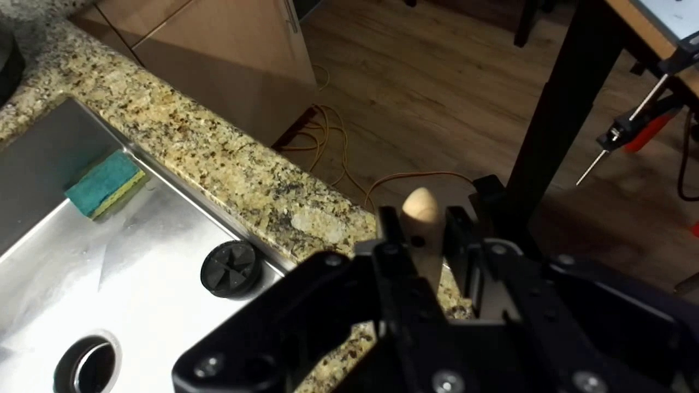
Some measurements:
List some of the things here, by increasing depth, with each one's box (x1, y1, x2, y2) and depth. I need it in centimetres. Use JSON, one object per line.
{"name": "black red bar clamp", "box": [576, 31, 699, 186], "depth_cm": 44.6}
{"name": "black sink strainer", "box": [200, 241, 262, 297], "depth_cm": 56.7}
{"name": "black pot", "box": [0, 23, 25, 105], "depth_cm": 59.7}
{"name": "metal sink", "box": [0, 99, 283, 393], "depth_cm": 60.2}
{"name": "green yellow sponge", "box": [65, 151, 145, 218], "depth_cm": 67.4}

